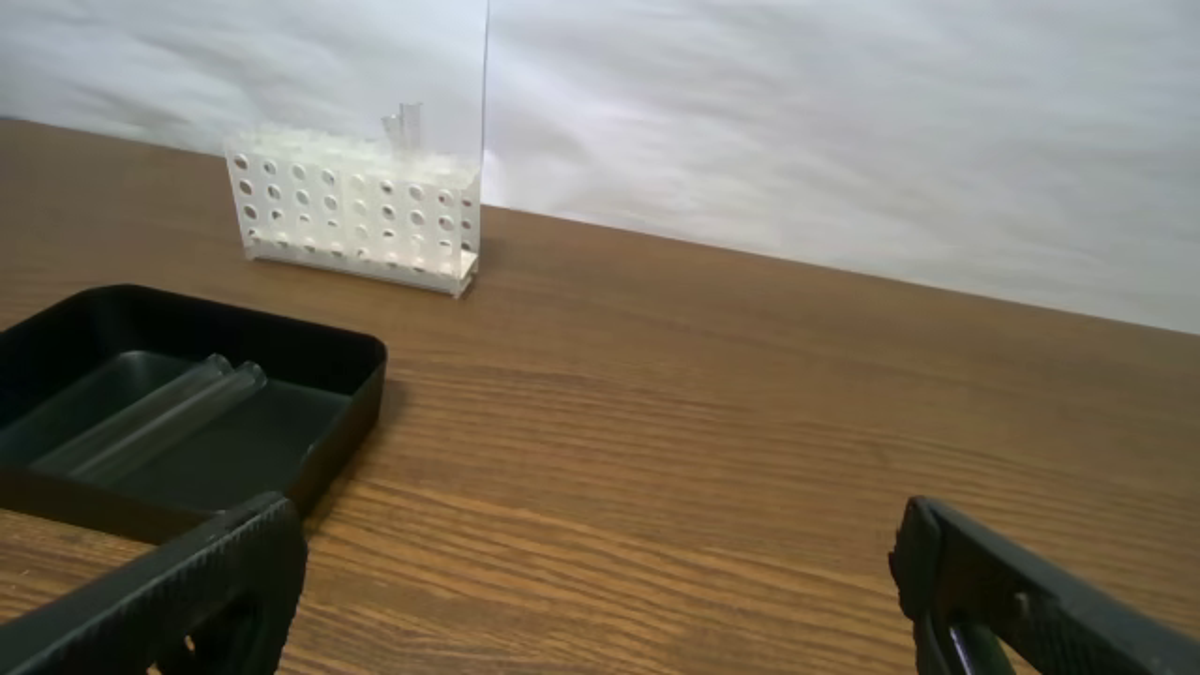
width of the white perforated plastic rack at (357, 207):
0.102 metres
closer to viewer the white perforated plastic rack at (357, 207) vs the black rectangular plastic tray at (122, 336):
the black rectangular plastic tray
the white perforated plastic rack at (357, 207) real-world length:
0.192 metres
